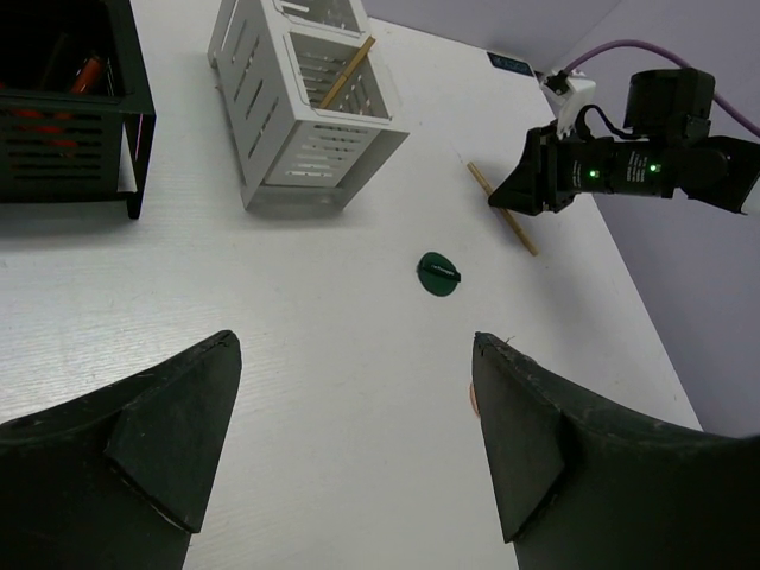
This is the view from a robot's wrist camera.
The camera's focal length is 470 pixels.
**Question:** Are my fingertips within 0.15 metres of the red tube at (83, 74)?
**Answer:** no

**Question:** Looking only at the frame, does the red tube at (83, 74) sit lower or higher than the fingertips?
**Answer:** higher

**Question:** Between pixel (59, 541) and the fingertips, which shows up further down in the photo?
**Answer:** pixel (59, 541)

